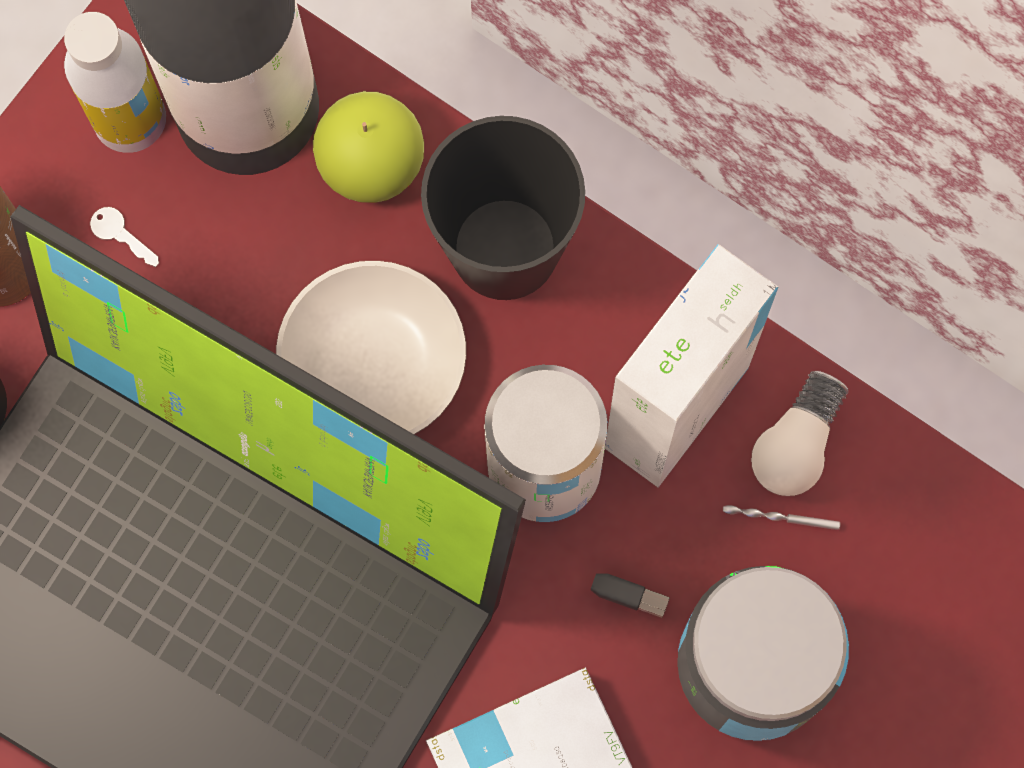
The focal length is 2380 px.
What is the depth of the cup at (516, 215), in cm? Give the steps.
Actual size ≈ 9.7 cm
Opposite edges: (459, 128), (553, 270)
Size in the image = √((553 − 459)² + (270 − 128)²) = 170 px
Distance = focal length × actual size ÷ size in the image = 2380 × 9.7 ÷ 170 = 135.8 cm
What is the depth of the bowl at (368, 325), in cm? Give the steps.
Actual size ≈ 10.7 cm
Opposite edges: (304, 288), (460, 379)
Size in the image = √((460 − 304)² + (379 − 288)²) = 181 px
Distance = focal length × actual size ÷ size in the image = 2380 × 10.7 ÷ 181 = 140.7 cm
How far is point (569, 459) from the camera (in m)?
1.272
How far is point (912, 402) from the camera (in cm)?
226.5
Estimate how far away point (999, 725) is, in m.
1.358
